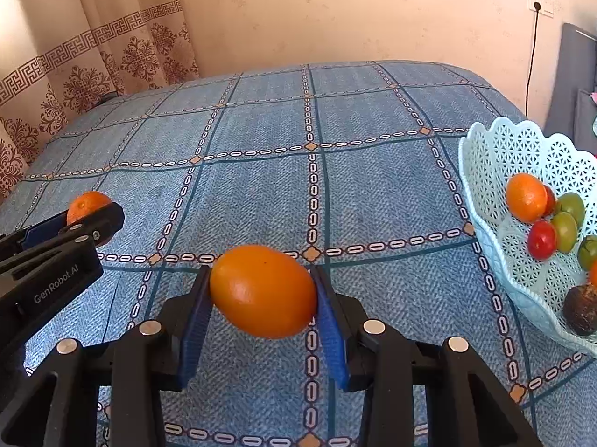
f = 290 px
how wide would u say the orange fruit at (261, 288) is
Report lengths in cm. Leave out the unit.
4.2
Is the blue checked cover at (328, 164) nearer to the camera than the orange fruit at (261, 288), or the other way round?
orange fruit
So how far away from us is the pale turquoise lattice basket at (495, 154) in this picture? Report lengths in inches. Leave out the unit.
7.0
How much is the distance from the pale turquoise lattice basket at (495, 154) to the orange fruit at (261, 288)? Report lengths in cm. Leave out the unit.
22.3
